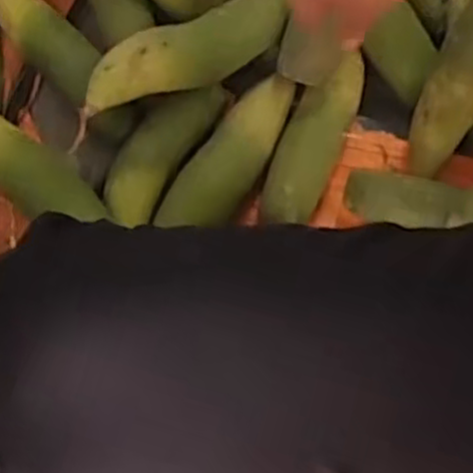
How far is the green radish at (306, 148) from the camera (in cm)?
68.5
